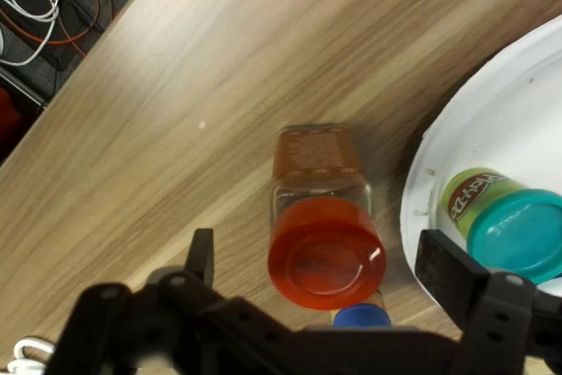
The real-world width of the bright orange lid at 327,258 is close to 0.04 m.
The white plate at 503,128 and the bright orange lid at 327,258 sit about 0.15 m from each other.
Comparing how far the bright orange lid at 327,258 and the white plate at 503,128 are from the camera, the farther is the white plate.
